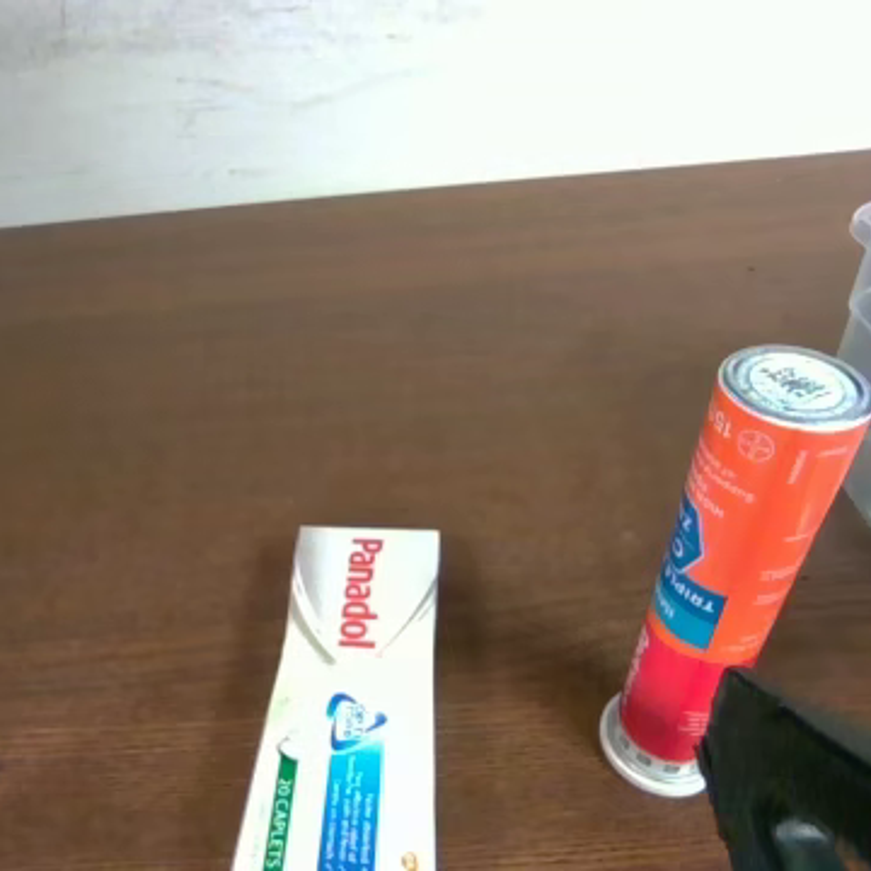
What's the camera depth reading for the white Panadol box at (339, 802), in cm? 20.4
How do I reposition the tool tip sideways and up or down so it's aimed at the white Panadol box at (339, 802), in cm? right 0.2; down 10.3
